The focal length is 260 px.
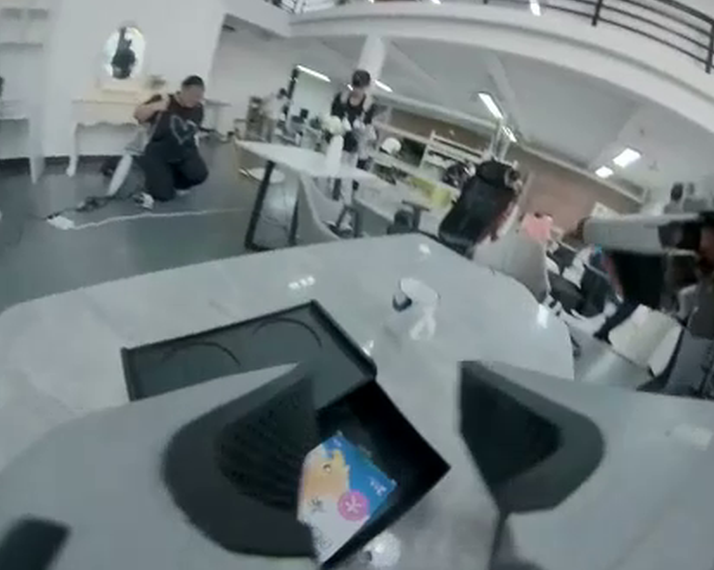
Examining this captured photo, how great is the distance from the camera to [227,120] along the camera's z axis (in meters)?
4.83

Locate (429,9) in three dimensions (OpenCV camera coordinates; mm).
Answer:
(788, -3264, 1972)

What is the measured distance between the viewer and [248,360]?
0.29 m

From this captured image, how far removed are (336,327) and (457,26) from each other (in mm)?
3570

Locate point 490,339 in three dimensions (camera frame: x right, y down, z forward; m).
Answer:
(0.297, 0.132, 0.550)

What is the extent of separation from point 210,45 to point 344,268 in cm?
367.4

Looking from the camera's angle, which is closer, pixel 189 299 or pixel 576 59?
pixel 189 299

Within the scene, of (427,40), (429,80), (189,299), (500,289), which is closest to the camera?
(189,299)

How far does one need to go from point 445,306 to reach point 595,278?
69.88 inches

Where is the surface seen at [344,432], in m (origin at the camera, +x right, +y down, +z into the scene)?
(-0.018, 0.185, 0.316)

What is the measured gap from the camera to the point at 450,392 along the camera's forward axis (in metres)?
0.41

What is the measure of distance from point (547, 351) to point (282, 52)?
705.3 centimetres

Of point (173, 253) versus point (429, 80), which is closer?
point (173, 253)

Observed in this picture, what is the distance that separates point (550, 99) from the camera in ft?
9.35

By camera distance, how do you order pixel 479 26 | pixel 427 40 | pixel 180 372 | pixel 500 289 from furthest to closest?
pixel 427 40
pixel 479 26
pixel 500 289
pixel 180 372

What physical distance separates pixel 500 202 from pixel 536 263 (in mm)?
459

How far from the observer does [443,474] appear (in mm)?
246

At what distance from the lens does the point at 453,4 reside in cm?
179.0

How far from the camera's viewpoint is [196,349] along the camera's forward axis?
270 mm

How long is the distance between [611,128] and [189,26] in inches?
249.79

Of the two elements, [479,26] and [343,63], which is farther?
[343,63]

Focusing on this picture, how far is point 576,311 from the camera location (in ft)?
5.55

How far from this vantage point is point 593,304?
160.3 centimetres
